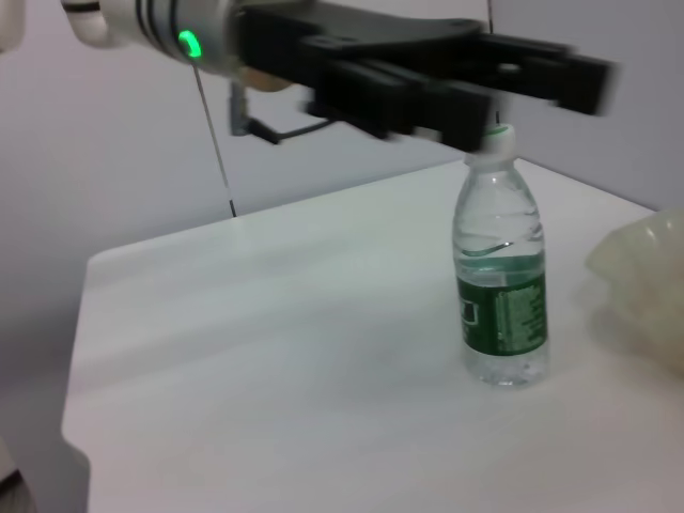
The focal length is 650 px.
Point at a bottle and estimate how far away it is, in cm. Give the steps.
Pixel: (501, 280)
Endpoints: (454, 255), (544, 252)
Size in pixels = sqrt((544 - 454)**2 + (255 - 252)**2) = 90 px
True size ~ 5.8 cm
Distance = focal length * true size / size in pixels = 650 * 5.8 / 90 = 41.9 cm
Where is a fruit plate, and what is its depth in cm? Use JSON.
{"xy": [647, 280], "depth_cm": 51.7}
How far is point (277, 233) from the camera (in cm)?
80.1
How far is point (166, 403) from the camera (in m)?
0.51
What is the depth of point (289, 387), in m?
0.50
